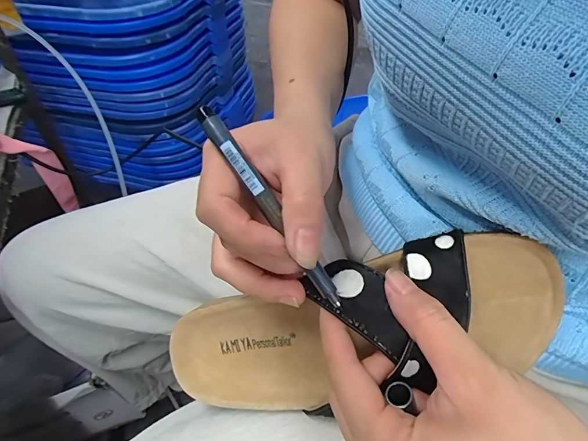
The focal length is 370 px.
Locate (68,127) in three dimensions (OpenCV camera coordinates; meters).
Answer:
(-0.520, -0.215, 0.857)

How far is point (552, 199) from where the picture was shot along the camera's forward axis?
14.2 centimetres

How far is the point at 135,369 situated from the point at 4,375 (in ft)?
0.92

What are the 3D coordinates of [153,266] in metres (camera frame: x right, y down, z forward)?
(-0.135, 0.044, 0.355)

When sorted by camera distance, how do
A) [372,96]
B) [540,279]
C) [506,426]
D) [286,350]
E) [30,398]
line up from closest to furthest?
[506,426] < [540,279] < [286,350] < [372,96] < [30,398]

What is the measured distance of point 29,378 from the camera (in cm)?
58.5

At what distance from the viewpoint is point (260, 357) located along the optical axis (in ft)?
0.81

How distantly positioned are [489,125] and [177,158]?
0.82 metres

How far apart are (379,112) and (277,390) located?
8.26 inches

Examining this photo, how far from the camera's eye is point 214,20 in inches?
32.24

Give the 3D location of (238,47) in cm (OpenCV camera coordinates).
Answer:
(-15.0, -46.7, 99.2)

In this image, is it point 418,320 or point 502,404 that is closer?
point 502,404

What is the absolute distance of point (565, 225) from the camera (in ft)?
0.49

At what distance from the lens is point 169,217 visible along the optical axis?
35.4cm

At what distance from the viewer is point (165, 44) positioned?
2.370 ft

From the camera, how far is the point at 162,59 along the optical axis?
73.8 centimetres

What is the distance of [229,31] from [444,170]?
87.6 cm

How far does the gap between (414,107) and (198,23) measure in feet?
2.40

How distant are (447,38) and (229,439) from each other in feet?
0.81

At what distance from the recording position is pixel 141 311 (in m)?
0.37

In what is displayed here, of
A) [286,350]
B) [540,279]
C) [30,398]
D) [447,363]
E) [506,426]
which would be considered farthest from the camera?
[30,398]

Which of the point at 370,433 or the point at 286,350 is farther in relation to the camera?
the point at 286,350

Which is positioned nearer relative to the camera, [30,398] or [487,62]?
[487,62]
